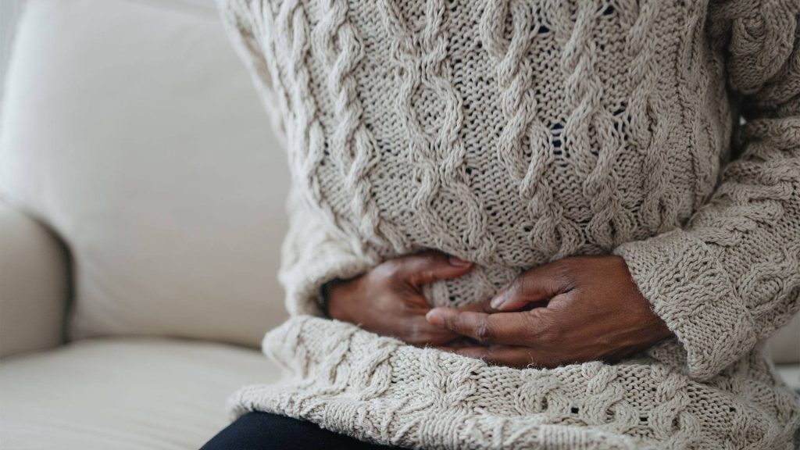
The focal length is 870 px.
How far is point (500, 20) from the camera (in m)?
0.607
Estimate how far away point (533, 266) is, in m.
0.673
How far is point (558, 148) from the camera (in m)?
0.619
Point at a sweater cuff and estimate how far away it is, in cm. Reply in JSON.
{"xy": [692, 299], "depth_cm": 61.3}
